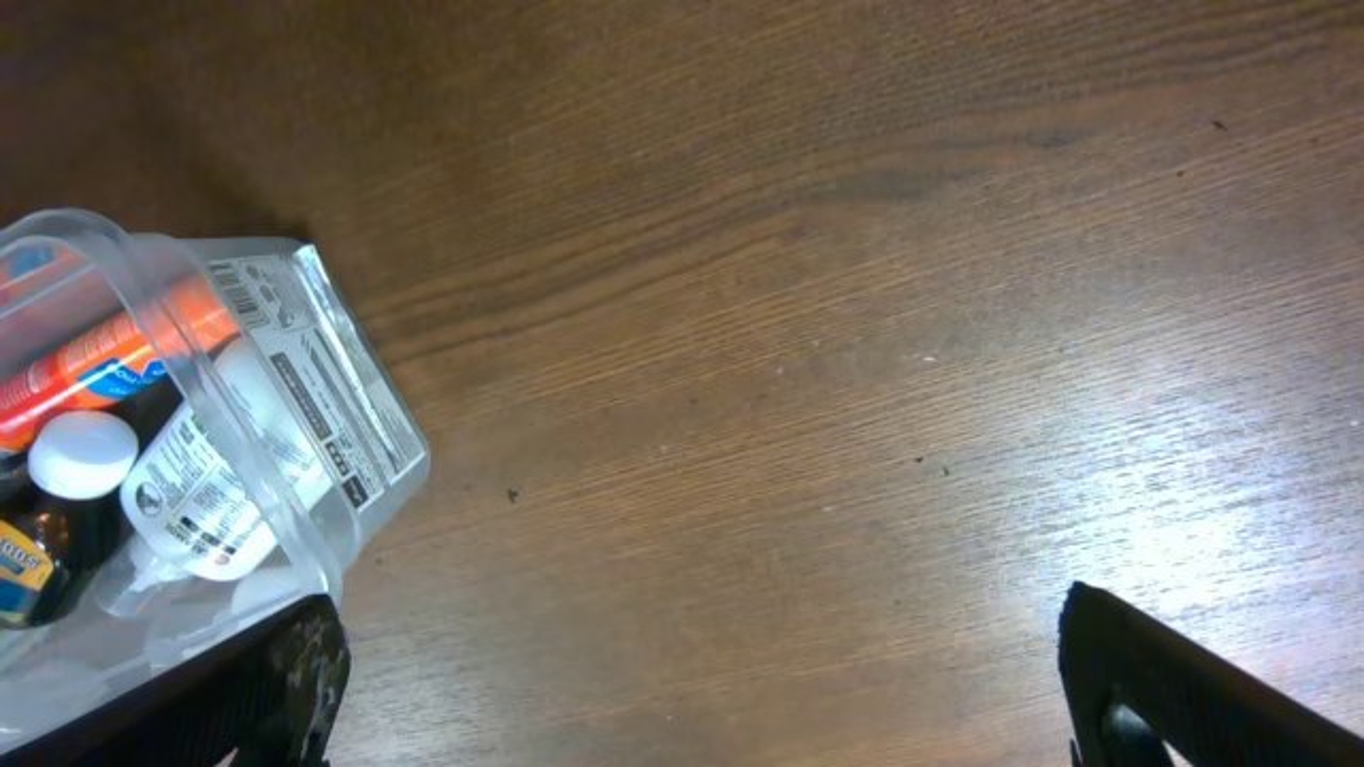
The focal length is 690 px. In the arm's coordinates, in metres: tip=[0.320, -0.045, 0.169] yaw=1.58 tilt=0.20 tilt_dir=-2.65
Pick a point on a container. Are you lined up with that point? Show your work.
Container: pixel (356, 422)
Where the gripper would land: (721, 356)
Gap right in the image ≈ -0.127 m
Gap up in the image ≈ -0.019 m
Image right, in the arm's axes = (cos(yaw), sin(yaw)) = (cos(1.58), sin(1.58)) = (-0.009, 1.000)
Image up, in the arm's axes = (-sin(yaw), cos(yaw)) = (-1.000, -0.009)
Move = gap right · image right + gap up · image up = -0.127 · (-0.009, 1.000) + (-0.019) · (-1.000, -0.009) = (0.020, -0.127) m
New position = tip + move = (0.320, -0.045) + (0.020, -0.127) = (0.340, -0.172) m
Distance to move = √(0.020² + (-0.127)²) = 0.129 m
Lined up (within 0.02 m)? 0.129 ≥ 0.02, so no
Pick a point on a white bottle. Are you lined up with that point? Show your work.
White bottle: pixel (205, 535)
Where the gripper would land: (721, 356)
Gap right in the image ≈ -0.202 m
Gap up in the image ≈ -0.070 m
Image right, in the arm's axes = (cos(yaw), sin(yaw)) = (cos(1.58), sin(1.58)) = (-0.009, 1.000)
Image up, in the arm's axes = (-sin(yaw), cos(yaw)) = (-1.000, -0.009)
Move = gap right · image right + gap up · image up = -0.202 · (-0.009, 1.000) + (-0.070) · (-1.000, -0.009) = (0.072, -0.201) m
New position = tip + move = (0.320, -0.045) + (0.072, -0.201) = (0.392, -0.246) m
Distance to move = √(0.072² + (-0.201)²) = 0.214 m
Lined up (within 0.02 m)? 0.214 ≥ 0.02, so no
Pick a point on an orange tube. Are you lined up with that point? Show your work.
Orange tube: pixel (101, 369)
Where the gripper would land: (721, 356)
Gap right in the image ≈ -0.233 m
Gap up in the image ≈ -0.004 m
Image right, in the arm's axes = (cos(yaw), sin(yaw)) = (cos(1.58), sin(1.58)) = (-0.009, 1.000)
Image up, in the arm's axes = (-sin(yaw), cos(yaw)) = (-1.000, -0.009)
Move = gap right · image right + gap up · image up = -0.233 · (-0.009, 1.000) + (-0.004) · (-1.000, -0.009) = (0.006, -0.233) m
New position = tip + move = (0.320, -0.045) + (0.006, -0.233) = (0.326, -0.278) m
Distance to move = √(0.006² + (-0.233)²) = 0.233 m
Lined up (within 0.02 m)? 0.233 ≥ 0.02, so no
